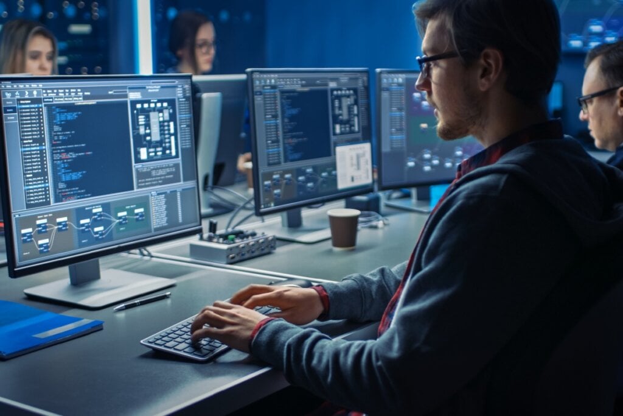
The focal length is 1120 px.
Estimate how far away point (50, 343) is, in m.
1.94
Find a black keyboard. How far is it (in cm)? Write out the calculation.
Pixel: (184, 343)
Endpoints: (142, 343), (278, 310)
Span in the image = √((278 - 142)² + (343 - 310)²) = 140 px
Physical span ≈ 23.7 cm
Depth = focal length · physical span / span in the image = 1120 · 23.7 / 140 = 189.6 cm
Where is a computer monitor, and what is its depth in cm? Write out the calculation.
Pixel: (309, 142)
Endpoints: (297, 240), (316, 69)
Span in the image = √((316 - 297)² + (240 - 69)²) = 172 px
Physical span ≈ 42.4 cm
Depth = focal length · physical span / span in the image = 1120 · 42.4 / 172 = 276.1 cm
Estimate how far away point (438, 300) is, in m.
1.65
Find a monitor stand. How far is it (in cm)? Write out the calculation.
Pixel: (97, 286)
Endpoints: (24, 291), (174, 281)
Span in the image = √((174 - 24)² + (291 - 281)²) = 150 px
Physical span ≈ 30.1 cm
Depth = focal length · physical span / span in the image = 1120 · 30.1 / 150 = 224.7 cm
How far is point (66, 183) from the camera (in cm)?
212.1
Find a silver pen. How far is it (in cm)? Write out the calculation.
Pixel: (141, 301)
Endpoints: (112, 309), (170, 293)
Span in the image = √((170 - 112)² + (309 - 293)²) = 60 px
Physical span ≈ 11.4 cm
Depth = focal length · physical span / span in the image = 1120 · 11.4 / 60 = 212.8 cm
